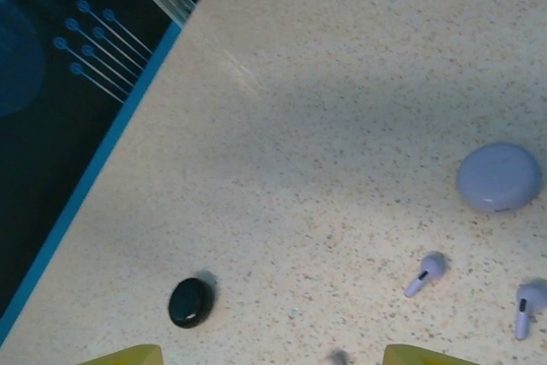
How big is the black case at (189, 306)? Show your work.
Actual size ≈ 4.8 cm
Opposite edges: (179, 327), (202, 280)
Size in the image = sqrt((202 - 179)^2 + (327 - 280)^2) = 52 px
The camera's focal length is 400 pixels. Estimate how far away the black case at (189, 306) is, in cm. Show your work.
Distance = focal length * actual size / size in the image = 400 * 4.8 / 52 = 36.9 cm
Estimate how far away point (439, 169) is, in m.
0.305
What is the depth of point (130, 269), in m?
0.485
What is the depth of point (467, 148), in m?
0.299
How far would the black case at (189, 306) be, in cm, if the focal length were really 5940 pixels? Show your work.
Distance = focal length * actual size / size in the image = 5940 * 4.8 / 52 = 548.3 cm
